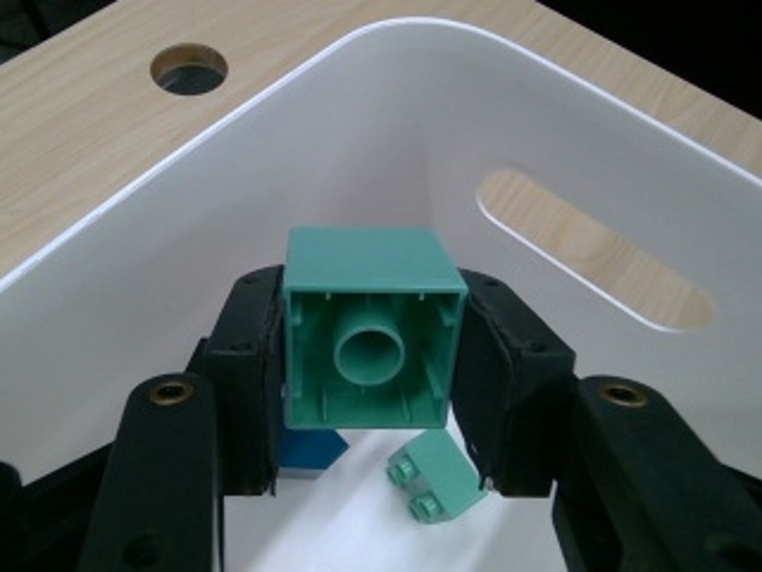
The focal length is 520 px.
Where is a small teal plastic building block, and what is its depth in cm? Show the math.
Pixel: (429, 470)
Endpoints: (409, 445), (459, 514)
Apparent size = sqrt((459 - 409)^2 + (514 - 445)^2) = 85 px
True size ≈ 3.0 cm
Depth = focal length * true size / apparent size = 520 * 3.0 / 85 = 18.4 cm
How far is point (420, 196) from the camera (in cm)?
20.3
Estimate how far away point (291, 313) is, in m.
0.086
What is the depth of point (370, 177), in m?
0.193
